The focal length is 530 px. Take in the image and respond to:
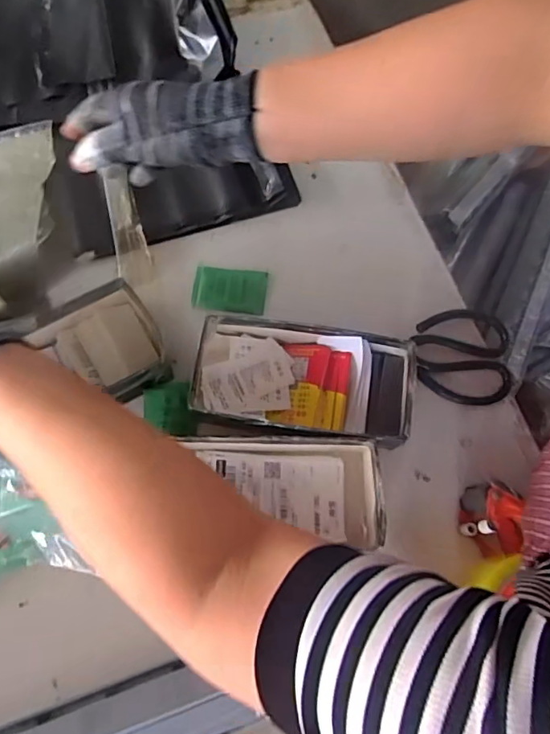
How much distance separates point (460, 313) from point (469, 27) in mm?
315

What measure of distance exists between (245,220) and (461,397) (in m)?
0.322

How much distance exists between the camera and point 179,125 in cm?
38.0

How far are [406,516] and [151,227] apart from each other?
0.430m

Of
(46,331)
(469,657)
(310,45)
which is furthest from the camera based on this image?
(310,45)

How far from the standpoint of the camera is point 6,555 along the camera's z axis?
1.522 feet

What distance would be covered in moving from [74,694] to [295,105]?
1.679 feet

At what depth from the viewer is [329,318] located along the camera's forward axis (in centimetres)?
60.8

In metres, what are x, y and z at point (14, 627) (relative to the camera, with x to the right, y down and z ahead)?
(-0.239, 0.239, 0.471)

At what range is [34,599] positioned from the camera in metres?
0.489

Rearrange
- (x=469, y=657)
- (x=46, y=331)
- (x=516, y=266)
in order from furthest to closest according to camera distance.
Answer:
(x=516, y=266) > (x=46, y=331) > (x=469, y=657)

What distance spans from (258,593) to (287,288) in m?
0.408

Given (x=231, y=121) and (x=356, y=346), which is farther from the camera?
(x=356, y=346)

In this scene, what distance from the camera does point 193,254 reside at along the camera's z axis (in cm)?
62.0

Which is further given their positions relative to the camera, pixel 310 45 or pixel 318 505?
pixel 310 45

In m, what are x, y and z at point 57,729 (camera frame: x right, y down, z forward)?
(-0.165, 0.274, 0.387)

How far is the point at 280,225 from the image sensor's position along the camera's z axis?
645mm

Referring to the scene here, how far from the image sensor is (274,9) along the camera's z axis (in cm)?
78.1

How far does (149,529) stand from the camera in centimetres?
28.0

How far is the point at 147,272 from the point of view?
2.010 feet

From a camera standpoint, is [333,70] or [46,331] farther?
[46,331]

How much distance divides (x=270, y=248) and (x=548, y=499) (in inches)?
16.03

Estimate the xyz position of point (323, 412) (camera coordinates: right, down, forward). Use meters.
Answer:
(0.049, 0.046, 0.536)
